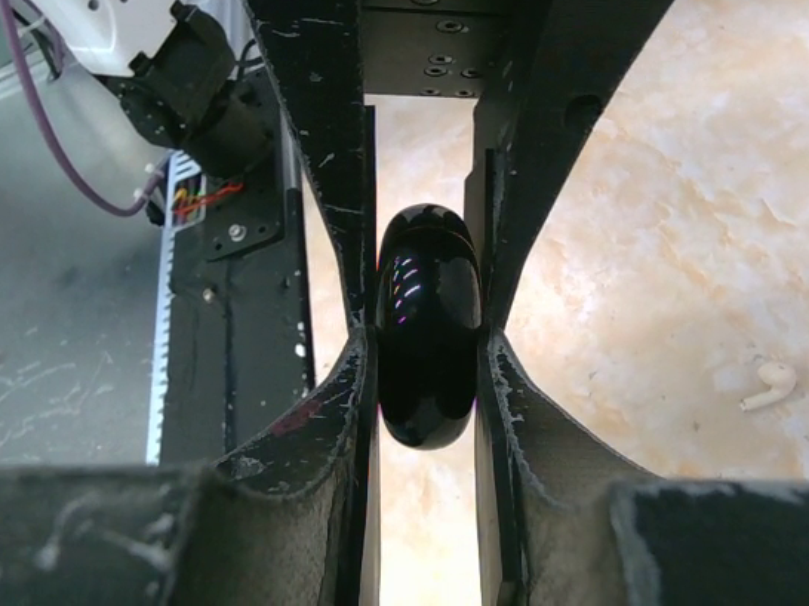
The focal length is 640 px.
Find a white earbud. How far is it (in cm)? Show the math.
Position in the image: (778, 375)
Opposite edges: (761, 408), (783, 364)
Span in the image = √((783 − 761)² + (408 − 364)²) = 49 px
Real span ≈ 2.5 cm
Depth = focal length × real span / span in the image = 640 × 2.5 / 49 = 32.7 cm
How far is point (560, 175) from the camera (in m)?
0.137
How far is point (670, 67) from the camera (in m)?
0.451
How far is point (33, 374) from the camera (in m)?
0.523
